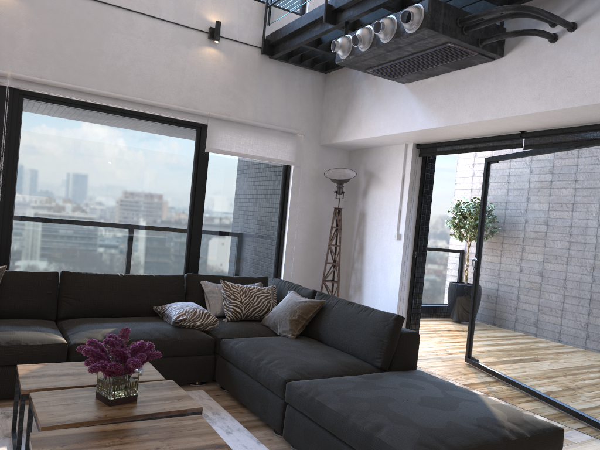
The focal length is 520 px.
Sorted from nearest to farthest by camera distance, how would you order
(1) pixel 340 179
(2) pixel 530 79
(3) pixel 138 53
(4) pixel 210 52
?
1. (2) pixel 530 79
2. (3) pixel 138 53
3. (4) pixel 210 52
4. (1) pixel 340 179

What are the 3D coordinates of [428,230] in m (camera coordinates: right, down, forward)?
(1.23, -0.02, 5.00)

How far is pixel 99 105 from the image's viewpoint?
4.38 metres

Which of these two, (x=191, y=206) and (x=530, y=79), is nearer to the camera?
(x=530, y=79)

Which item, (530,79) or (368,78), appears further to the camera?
(368,78)

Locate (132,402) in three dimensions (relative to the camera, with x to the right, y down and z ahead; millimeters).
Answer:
(-739, 745, 2287)

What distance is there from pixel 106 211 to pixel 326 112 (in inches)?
94.3

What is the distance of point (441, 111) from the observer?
4.01m

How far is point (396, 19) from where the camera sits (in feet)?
11.3

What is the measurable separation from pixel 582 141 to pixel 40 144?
4.07 m

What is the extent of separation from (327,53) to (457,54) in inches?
61.8

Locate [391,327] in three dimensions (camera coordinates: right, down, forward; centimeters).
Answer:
(58, 59, 327)

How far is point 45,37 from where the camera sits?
13.4 ft

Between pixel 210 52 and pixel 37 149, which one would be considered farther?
pixel 210 52

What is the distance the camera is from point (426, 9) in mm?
3195

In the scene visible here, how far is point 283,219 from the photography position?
17.6ft

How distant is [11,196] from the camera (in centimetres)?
410

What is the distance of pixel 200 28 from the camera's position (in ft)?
15.5

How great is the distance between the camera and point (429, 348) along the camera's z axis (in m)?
5.76

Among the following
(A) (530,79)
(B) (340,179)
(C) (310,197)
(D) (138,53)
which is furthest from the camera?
(C) (310,197)

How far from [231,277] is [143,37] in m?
2.21

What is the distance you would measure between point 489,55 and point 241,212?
2673mm

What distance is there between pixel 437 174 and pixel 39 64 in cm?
4067
